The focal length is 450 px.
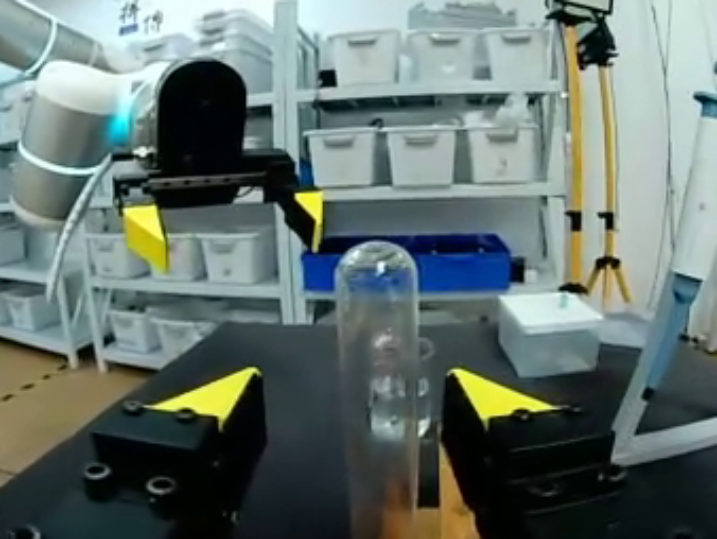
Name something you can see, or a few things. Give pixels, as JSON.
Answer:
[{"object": "tube", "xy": [376, 438]}]

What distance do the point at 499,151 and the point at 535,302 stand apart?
1.234 metres

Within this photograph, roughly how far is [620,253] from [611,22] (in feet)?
4.282

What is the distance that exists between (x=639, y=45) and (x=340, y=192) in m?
1.908

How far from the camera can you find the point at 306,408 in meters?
0.451

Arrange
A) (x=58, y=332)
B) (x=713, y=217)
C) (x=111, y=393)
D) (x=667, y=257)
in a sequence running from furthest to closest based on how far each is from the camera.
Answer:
(x=58, y=332) > (x=667, y=257) > (x=111, y=393) > (x=713, y=217)

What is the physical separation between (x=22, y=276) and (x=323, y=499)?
2.771 metres

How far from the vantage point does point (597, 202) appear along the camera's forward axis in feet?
6.880

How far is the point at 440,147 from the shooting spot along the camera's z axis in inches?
64.53

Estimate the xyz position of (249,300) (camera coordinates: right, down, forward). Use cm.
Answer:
(-57.6, 16.9, 232.6)

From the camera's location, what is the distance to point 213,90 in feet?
0.947

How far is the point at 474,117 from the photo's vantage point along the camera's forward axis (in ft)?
5.329

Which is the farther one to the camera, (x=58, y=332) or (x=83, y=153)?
(x=58, y=332)

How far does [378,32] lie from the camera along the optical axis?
64.14 inches

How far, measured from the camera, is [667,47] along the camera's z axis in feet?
6.238

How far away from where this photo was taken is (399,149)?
1666 millimetres

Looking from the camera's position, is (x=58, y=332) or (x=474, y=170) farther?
(x=58, y=332)

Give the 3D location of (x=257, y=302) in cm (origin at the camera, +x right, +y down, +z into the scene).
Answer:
(-52.3, 17.7, 229.6)
